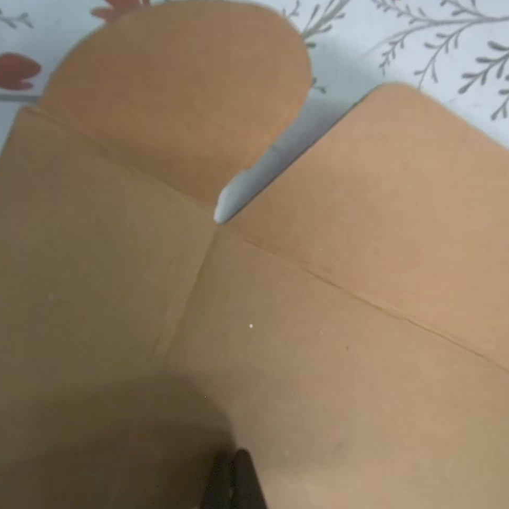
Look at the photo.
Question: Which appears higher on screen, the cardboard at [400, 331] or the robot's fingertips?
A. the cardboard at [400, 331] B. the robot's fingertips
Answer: A. the cardboard at [400, 331]

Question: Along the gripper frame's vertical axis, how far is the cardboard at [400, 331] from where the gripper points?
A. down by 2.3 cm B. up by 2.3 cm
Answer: B. up by 2.3 cm

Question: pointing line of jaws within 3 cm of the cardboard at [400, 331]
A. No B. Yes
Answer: A. No

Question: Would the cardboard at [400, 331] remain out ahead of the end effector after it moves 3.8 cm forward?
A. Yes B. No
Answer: B. No

